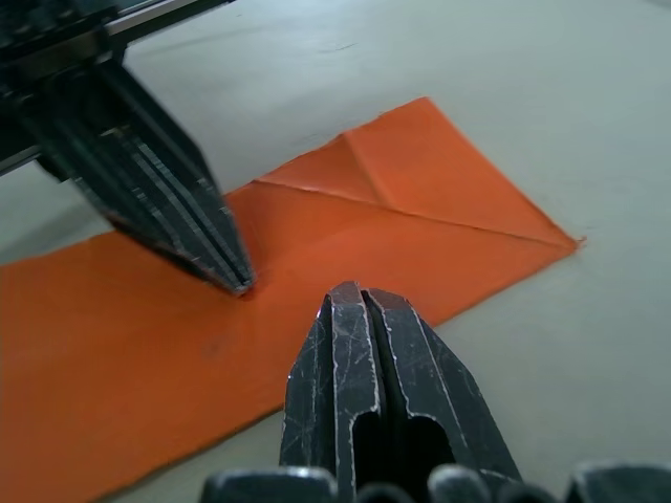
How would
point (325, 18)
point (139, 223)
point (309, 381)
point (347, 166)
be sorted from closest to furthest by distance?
point (309, 381) < point (139, 223) < point (347, 166) < point (325, 18)

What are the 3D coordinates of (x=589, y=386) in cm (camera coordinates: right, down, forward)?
(5.6, 3.0, 8.9)

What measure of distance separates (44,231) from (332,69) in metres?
0.131

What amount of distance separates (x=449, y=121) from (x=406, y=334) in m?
0.105

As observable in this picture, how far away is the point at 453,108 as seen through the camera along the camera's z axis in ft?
0.506

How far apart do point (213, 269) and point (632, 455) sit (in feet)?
0.330

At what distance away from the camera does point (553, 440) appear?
8.3 cm

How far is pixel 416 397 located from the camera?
60 millimetres

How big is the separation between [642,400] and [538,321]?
2.5 centimetres

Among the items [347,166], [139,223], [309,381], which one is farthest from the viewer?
[347,166]

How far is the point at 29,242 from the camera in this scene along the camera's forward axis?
135 millimetres

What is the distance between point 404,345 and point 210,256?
0.060m

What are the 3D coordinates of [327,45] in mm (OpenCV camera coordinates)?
(-4, -99, 199)

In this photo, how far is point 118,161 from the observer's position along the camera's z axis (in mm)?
108

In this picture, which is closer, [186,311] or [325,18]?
[186,311]

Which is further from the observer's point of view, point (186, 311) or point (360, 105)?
point (360, 105)

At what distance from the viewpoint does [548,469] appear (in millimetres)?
81

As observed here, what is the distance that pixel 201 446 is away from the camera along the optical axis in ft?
0.297

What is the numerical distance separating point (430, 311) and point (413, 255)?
0.018 m

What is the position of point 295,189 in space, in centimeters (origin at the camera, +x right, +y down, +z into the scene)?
(-1.4, -2.0, 13.9)

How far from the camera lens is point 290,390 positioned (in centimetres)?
6.6

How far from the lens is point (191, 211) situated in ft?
0.360

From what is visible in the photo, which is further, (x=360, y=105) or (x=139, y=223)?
(x=360, y=105)
